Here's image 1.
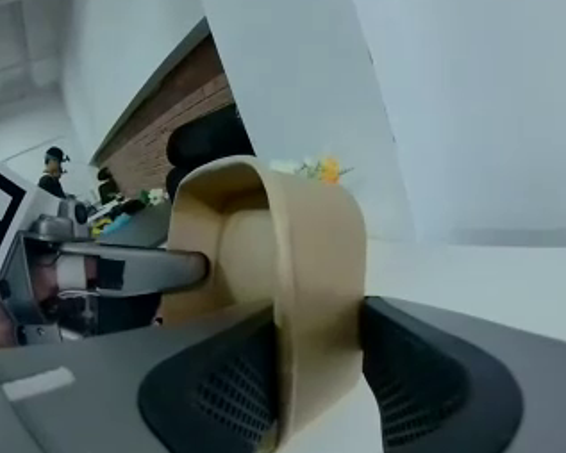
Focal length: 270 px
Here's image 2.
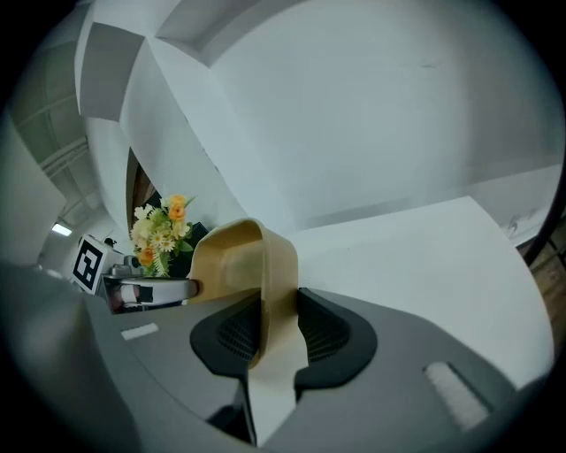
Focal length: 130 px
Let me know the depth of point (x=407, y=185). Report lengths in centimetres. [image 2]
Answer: 31.7 cm
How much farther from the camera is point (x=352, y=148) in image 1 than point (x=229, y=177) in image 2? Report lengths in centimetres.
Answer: 17.5 cm
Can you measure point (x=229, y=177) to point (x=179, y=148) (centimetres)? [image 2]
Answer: 16.1 cm
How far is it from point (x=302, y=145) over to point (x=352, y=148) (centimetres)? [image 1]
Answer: 12.7 cm
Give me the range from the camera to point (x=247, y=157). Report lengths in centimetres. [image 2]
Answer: 35.2 cm
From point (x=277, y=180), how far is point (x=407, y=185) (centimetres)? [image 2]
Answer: 42.2 cm
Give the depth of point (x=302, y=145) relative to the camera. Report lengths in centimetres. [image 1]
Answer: 55.5 cm
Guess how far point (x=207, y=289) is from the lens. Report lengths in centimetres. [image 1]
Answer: 19.5 cm
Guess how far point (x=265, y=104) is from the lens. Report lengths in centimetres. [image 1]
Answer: 56.9 cm
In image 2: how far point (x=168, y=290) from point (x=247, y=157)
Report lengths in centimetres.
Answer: 35.9 cm
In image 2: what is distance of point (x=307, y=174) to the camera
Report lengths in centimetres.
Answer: 40.1 cm
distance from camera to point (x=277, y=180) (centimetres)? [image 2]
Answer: 44.0 cm
